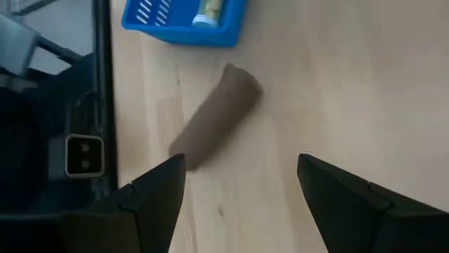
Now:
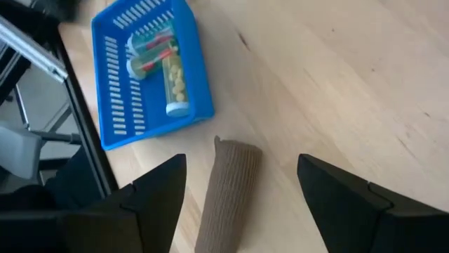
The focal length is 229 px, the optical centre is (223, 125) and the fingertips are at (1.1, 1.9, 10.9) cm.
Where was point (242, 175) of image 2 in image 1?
[237, 103]
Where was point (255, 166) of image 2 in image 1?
[251, 101]
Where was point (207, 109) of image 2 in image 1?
[231, 37]
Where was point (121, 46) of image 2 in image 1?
out of view
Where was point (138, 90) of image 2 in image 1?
out of view
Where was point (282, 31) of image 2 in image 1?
out of view
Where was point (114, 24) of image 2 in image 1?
out of view
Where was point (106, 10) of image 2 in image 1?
out of view
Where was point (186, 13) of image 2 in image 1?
out of view
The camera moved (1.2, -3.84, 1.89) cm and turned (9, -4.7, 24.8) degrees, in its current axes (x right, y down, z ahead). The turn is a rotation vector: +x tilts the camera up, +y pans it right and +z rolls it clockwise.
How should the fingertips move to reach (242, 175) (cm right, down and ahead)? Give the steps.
Same point in image 1: (237, 103)
Lens distortion: small
With the camera's turn undone = (237, 103) rotated by (-9, 4.7, -24.8) degrees = (252, 130)
Disparity in y = 130 - 175 = -45 px
Pixels from centre = 130 - 125 = 5 px
Depth = (focal length × move down - pixels from centre × move ahead) / disparity = (229 × (-3.84) - 5 × 1.89) / (-45) = (-879.36 - 9.45) / (-45) = -888.81 / (-45) = 19.8 cm
Right of the camera = (x - centre x) × depth / focal length = (242 - 223) × 19.8 / 229 = 1.6 cm
Down from the camera = (y - centre y) × depth / focal length = (175 - 125) × 19.8 / 229 = 4.3 cm
From the fingertips = (right, down, depth) - fingertips = (1.6, 4.3, 19.8) - (1.1, 1.9, 10.9) = (0.5, 2.4, 8.9) cm
Would closing now pinch that exact spot? no
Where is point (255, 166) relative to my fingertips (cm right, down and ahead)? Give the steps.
Same point in image 1: (251, 101)
Lens distortion: small
With the camera's turn undone = (251, 101) rotated by (-9, 4.7, -24.8) degrees = (264, 122)
Disparity in y = 122 - 166 = -44 px
Pixels from centre = 122 - 125 = -3 px
Depth = (focal length × move down - pixels from centre × move ahead) / disparity = (229 × (-3.84) - (-3) × 1.89) / (-44) = (-879.36 - (-5.67)) / (-44) = -873.69 / (-44) = 19.9 cm
Right of the camera = (x - centre x) × depth / focal length = (255 - 223) × 19.9 / 229 = 2.8 cm
Down from the camera = (y - centre y) × depth / focal length = (166 - 125) × 19.9 / 229 = 3.6 cm
From the fingertips = (right, down, depth) - fingertips = (2.8, 3.6, 19.9) - (1.1, 1.9, 10.9) = (1.7, 1.7, 9.0) cm
Would closing now pinch that exact spot? no
